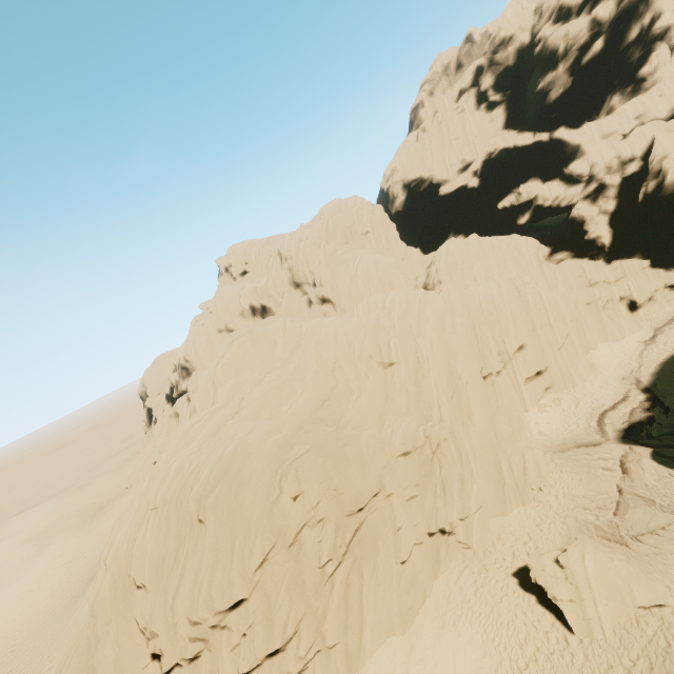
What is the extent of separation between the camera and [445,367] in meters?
25.1

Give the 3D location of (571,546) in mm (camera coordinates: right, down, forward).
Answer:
(11429, 10196, 16438)

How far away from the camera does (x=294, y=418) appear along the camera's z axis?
20547 millimetres

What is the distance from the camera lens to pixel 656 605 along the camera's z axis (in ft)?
43.9

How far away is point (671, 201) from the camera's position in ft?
107

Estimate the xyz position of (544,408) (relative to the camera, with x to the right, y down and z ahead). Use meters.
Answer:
(16.72, 5.72, 27.09)

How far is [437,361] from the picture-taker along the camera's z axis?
25.3m

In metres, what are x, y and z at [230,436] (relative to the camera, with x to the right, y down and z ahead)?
(-5.95, 5.54, 18.77)

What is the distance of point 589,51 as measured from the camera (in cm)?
3447

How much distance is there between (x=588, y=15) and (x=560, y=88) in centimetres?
632

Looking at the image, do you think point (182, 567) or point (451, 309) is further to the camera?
point (451, 309)

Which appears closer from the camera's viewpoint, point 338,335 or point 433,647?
point 433,647

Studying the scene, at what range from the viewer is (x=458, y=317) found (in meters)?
31.0

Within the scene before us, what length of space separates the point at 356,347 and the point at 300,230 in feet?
88.0

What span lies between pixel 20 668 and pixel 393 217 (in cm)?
5880

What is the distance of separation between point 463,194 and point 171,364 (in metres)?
59.4

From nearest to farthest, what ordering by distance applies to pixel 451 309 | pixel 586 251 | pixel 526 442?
pixel 526 442 → pixel 451 309 → pixel 586 251

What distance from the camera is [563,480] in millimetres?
20625

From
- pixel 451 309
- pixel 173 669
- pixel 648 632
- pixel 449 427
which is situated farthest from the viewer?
pixel 451 309

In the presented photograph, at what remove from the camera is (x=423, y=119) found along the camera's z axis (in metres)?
54.3

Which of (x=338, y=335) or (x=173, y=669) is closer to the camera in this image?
(x=173, y=669)

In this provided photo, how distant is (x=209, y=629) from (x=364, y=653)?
23.0 ft

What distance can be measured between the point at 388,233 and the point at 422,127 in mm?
18542
